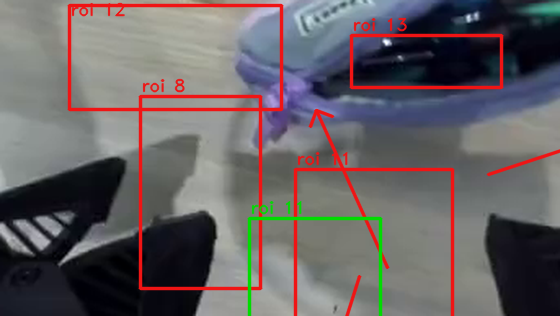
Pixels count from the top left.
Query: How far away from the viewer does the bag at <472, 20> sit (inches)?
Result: Depth: 12.4 inches.
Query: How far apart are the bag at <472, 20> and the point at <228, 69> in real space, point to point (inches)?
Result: 5.8 inches or so.
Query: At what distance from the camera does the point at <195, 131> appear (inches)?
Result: Close to 14.8 inches.
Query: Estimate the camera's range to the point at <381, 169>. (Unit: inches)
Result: The depth is 14.4 inches.
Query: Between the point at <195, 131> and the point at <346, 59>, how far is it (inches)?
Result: About 5.4 inches.
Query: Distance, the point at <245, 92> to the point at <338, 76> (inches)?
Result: About 3.6 inches.
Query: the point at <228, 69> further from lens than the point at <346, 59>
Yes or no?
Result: yes
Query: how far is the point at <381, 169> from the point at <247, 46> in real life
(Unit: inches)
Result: ~4.5 inches
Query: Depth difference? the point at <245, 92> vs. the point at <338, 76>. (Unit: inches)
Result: Looks like 3.0 inches.
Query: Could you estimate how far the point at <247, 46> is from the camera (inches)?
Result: It's roughly 12.5 inches from the lens.
